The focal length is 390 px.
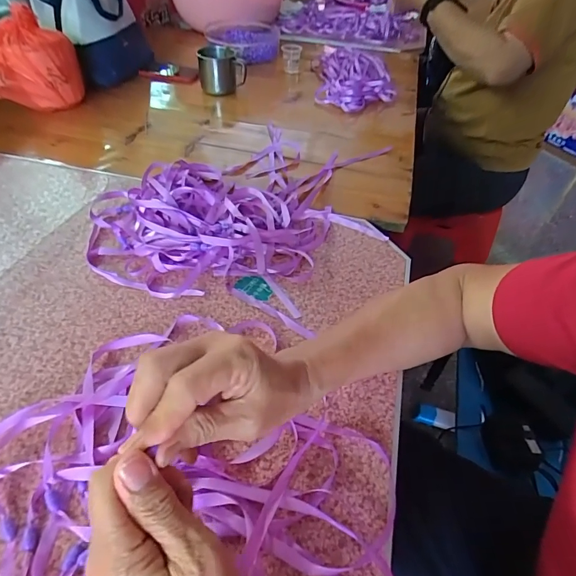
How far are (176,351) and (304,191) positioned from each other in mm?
411

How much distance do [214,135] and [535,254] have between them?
4.933 ft

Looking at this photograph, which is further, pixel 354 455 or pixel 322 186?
pixel 322 186

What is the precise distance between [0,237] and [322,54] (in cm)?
84.4

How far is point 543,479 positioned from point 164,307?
2.002 feet

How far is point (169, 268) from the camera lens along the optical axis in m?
0.460

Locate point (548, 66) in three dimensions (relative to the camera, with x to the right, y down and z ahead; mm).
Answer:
(510, -433, 757)

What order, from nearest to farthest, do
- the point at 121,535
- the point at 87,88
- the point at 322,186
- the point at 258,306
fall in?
the point at 121,535
the point at 258,306
the point at 322,186
the point at 87,88

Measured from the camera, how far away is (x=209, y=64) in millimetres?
800

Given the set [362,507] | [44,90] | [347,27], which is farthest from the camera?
[347,27]

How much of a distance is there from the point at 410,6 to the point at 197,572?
1.371 meters

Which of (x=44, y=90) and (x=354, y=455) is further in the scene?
(x=44, y=90)

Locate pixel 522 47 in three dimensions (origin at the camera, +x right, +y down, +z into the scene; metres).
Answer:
(0.443, -0.453, 0.730)

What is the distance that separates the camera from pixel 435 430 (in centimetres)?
107.7

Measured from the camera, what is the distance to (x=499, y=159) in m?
0.908

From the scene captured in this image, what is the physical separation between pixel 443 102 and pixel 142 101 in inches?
26.93

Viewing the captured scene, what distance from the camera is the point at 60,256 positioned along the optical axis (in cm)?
48.4

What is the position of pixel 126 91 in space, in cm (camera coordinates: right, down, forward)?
(-35.3, -43.0, 84.7)

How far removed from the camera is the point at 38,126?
0.712 meters

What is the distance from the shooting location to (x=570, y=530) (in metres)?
0.253

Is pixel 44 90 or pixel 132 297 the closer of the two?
pixel 132 297

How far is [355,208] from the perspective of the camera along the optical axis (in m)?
0.579

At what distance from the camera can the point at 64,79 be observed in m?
0.750
